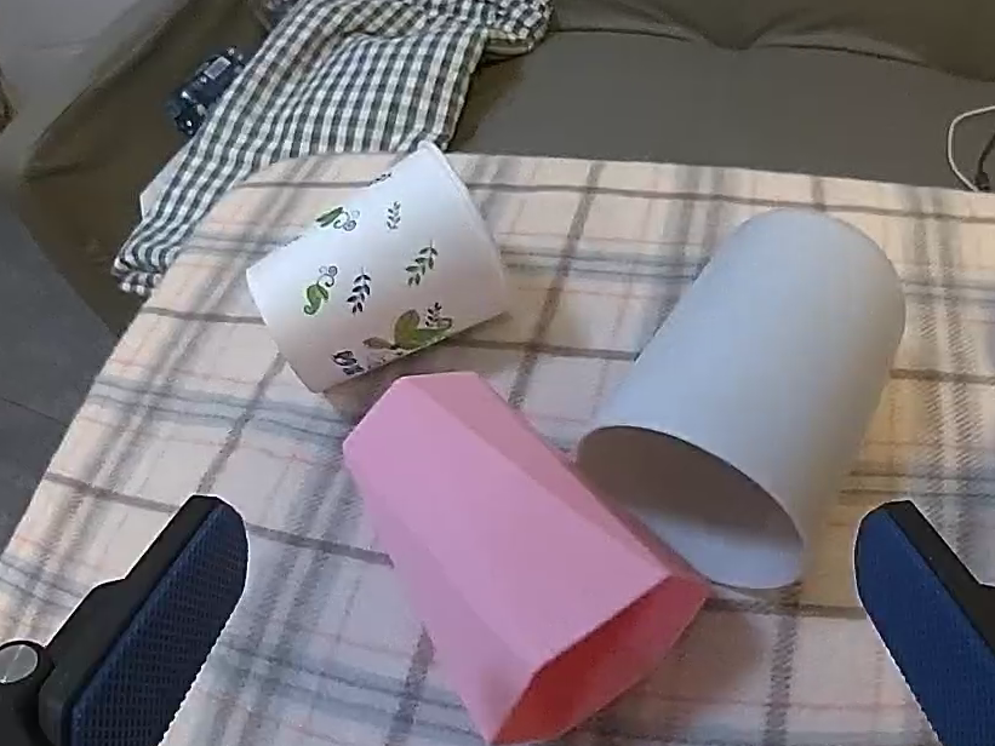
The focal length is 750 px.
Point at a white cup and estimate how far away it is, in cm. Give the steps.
Pixel: (396, 265)
Opposite edges: (272, 332), (480, 218)
Size in the image = sqrt((480 - 272)^2 + (332 - 218)^2) = 237 px
Physical size ≈ 8.0 cm
Depth = focal length * physical size / size in the image = 750 * 8.0 / 237 = 25.3 cm
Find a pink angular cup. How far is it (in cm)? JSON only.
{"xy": [545, 604], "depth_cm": 15.2}
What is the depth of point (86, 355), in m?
1.022
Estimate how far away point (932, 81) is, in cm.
74.9
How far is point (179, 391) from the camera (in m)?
0.279
